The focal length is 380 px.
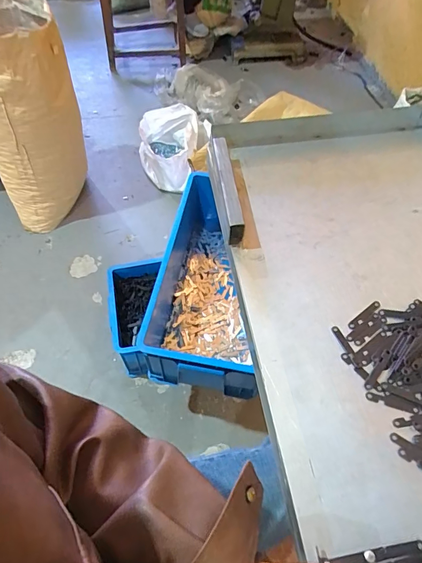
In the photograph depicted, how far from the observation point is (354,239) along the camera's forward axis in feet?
1.650

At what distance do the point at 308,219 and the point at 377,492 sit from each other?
0.327m

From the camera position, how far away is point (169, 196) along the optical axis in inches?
66.68

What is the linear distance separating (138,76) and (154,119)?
823mm

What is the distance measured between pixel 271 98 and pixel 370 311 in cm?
190.6

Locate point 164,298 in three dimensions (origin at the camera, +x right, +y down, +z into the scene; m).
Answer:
(-0.137, 0.050, 1.127)

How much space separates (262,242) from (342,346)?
0.538ft

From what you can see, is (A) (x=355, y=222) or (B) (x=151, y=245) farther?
(B) (x=151, y=245)

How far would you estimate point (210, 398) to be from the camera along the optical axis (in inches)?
47.03

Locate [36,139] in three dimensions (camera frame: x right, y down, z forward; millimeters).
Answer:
(-572, -465, 1253)

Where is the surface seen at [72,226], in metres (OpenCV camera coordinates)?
(-0.570, -0.228, 1.571)

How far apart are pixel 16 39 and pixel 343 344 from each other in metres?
1.155

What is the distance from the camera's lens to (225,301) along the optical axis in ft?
3.755

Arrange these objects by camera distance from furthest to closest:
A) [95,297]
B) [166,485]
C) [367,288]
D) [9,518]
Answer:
[95,297] > [367,288] > [166,485] > [9,518]

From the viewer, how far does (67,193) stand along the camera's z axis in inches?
56.51

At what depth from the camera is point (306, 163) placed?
599 mm

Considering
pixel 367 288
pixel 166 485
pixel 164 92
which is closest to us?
pixel 166 485

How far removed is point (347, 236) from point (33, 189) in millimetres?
1264

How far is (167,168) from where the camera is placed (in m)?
1.641

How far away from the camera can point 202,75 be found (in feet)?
6.872

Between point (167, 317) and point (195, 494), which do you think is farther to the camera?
point (167, 317)

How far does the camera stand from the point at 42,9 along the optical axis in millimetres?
1174

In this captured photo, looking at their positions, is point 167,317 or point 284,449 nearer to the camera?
point 284,449
